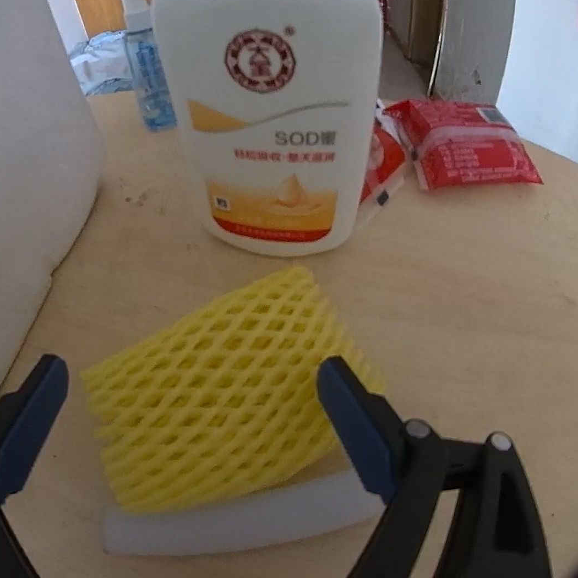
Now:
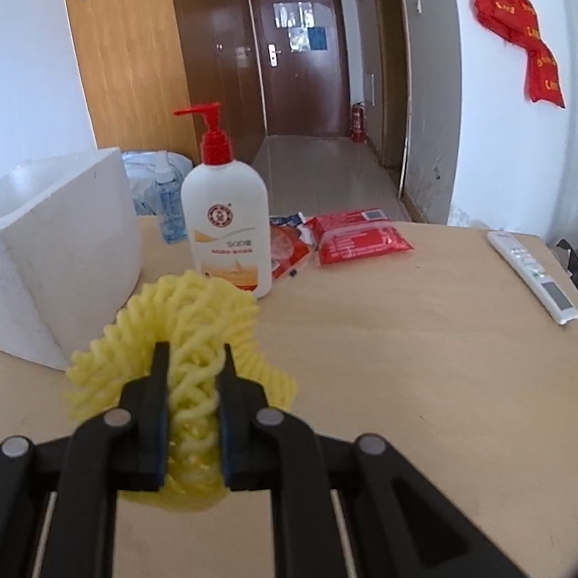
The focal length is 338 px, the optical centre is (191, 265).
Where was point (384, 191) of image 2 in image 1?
[411, 85]
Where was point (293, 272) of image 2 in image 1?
[383, 197]
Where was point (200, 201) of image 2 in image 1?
[205, 21]
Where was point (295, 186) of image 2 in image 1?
hidden
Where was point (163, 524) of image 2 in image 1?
out of view
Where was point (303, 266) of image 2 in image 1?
[397, 185]
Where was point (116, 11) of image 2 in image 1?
out of view
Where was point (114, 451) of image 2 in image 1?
on the gripper
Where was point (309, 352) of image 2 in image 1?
[428, 390]
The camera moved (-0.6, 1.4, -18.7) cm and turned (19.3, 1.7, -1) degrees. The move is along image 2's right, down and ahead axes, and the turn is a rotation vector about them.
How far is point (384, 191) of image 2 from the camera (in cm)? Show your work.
Same point in image 1: (411, 85)
Lens distortion: too large to triangulate
Depth ≈ 215.9 cm
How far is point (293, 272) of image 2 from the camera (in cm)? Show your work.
Same point in image 1: (383, 197)
Lens distortion: too large to triangulate
Depth ≈ 36.8 cm
